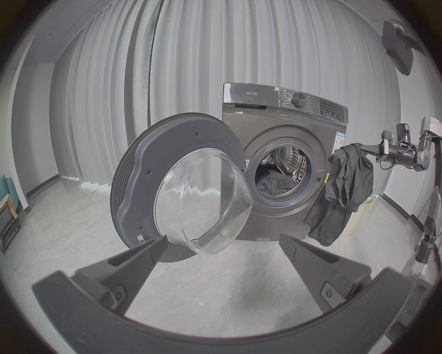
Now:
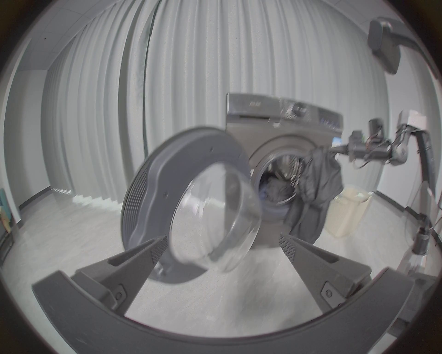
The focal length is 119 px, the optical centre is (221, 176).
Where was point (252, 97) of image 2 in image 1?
[248, 86]
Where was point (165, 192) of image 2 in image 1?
[149, 170]
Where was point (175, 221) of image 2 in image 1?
[159, 199]
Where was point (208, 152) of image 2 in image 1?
[194, 136]
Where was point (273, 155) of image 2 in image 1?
[270, 146]
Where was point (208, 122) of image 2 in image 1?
[211, 112]
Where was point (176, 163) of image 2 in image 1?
[160, 145]
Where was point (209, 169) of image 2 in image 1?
[194, 153]
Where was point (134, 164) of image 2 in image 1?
[139, 153]
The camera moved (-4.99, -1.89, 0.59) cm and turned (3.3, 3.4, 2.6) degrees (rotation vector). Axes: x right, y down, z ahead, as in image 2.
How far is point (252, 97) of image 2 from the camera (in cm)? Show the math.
In image 1: (248, 86)
Lens distortion: too large to triangulate
Estimated depth ≈ 40.0 cm
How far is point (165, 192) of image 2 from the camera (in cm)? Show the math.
In image 1: (149, 170)
Lens distortion: too large to triangulate
Estimated depth ≈ 18.1 cm
